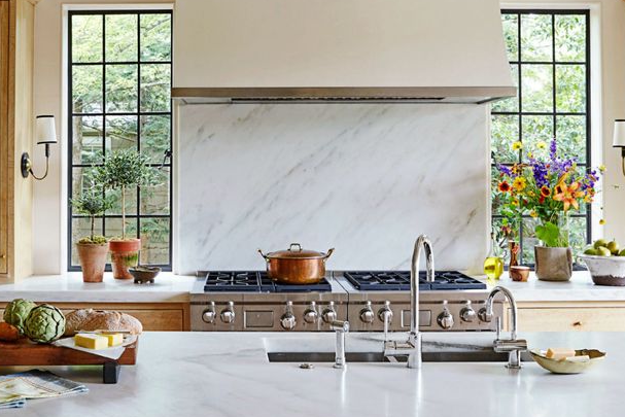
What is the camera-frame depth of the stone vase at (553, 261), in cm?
459.4
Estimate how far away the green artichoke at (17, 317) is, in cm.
239.6
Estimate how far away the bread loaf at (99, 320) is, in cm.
249.4
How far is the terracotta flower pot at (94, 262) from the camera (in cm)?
461.3
